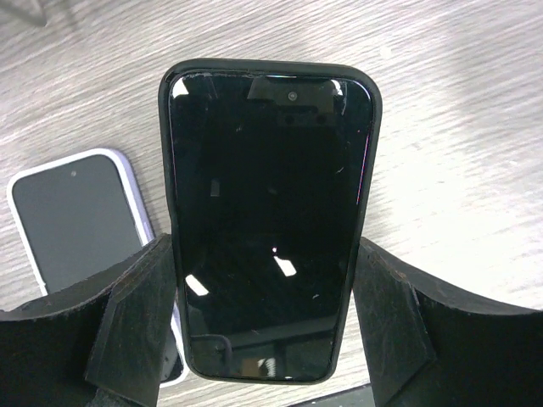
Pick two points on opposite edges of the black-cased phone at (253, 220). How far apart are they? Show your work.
Real size ~ 7.6 cm
Endpoints: (170, 217), (361, 225)
Size in the image = sqrt((361 - 170)**2 + (225 - 217)**2) = 191 px
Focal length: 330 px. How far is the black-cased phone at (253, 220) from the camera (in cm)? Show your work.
Depth = focal length * real size / size in the image = 330 * 7.6 / 191 = 13.1 cm
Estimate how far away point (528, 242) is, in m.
0.195
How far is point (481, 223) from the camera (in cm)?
19.5
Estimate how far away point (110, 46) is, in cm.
19.2
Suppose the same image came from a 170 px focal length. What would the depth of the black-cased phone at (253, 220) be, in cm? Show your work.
Depth = focal length * real size / size in the image = 170 * 7.6 / 191 = 6.8 cm
